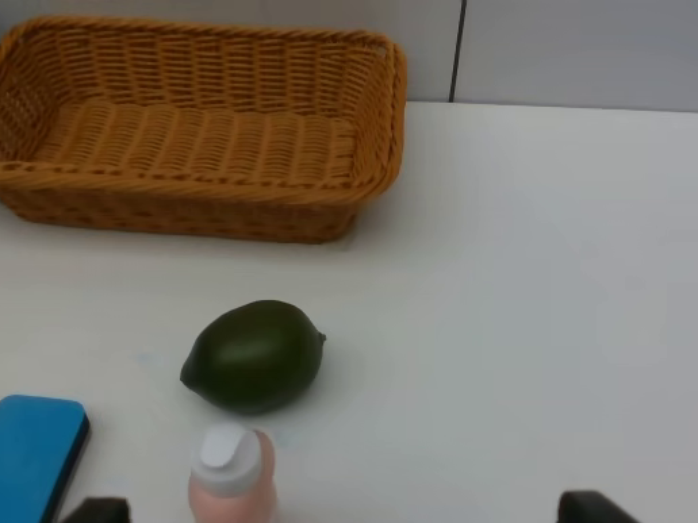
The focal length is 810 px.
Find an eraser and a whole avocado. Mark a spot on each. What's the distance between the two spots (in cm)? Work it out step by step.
Eraser: pixel (3, 491), depth ≈ 39.8 cm
Whole avocado: pixel (254, 354), depth ≈ 42.0 cm
Gap in the image plane ≈ 13.7 cm
Depth gap = 42.0 - 39.8 = 2.2 cm
Distance = √(gap in the image plane² + depth gap²) = √(13.7² + 2.2²) = 13.9 cm
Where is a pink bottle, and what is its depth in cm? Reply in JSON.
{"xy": [237, 519], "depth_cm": 31.1}
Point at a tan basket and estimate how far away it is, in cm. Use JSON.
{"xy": [160, 203], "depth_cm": 49.8}
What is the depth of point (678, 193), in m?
0.565
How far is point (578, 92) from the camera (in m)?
0.616
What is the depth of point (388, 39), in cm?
55.3
